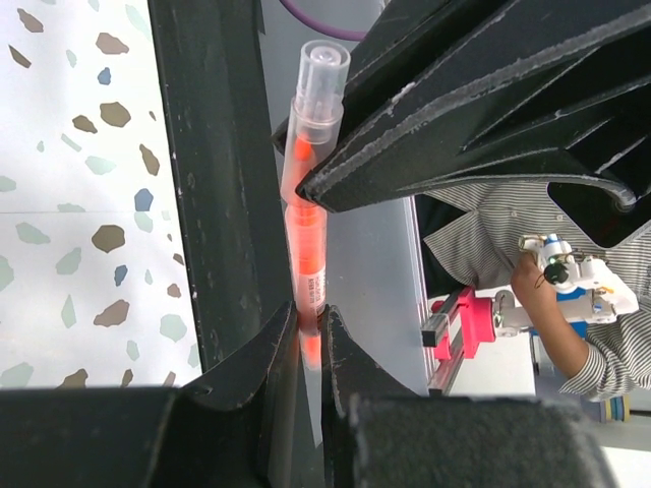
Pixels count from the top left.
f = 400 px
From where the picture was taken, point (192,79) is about 274 mm away.
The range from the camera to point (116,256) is 214 mm.
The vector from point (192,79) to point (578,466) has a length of 301 mm.
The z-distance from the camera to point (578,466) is 30 mm.
